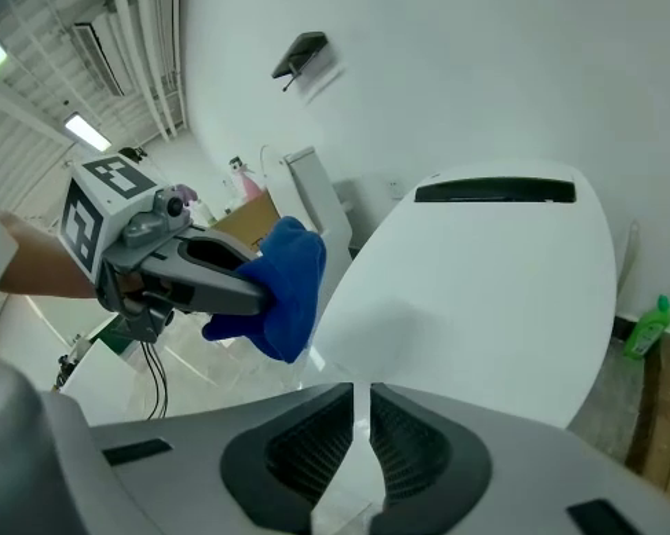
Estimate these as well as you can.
Query: Is the spot at column 328, row 153 further away from the camera than the spot at column 486, row 156? True or false?
Result: true
Query: The spot at column 513, row 367 is how far from the camera? No need to be exact. Don't use digits.
Result: one hundred thirty-eight millimetres
Query: quick q: the spot at column 487, row 175 farther from cam than the spot at column 233, row 208? True or false?
Result: false
Query: At what distance from the camera does the spot at column 487, row 304 appear? No need to be exact. Don't use digits.
Result: one hundred ninety-five millimetres
Query: Is the spot at column 227, row 242 more distant from the camera than 100 millimetres? True or false?
Result: true
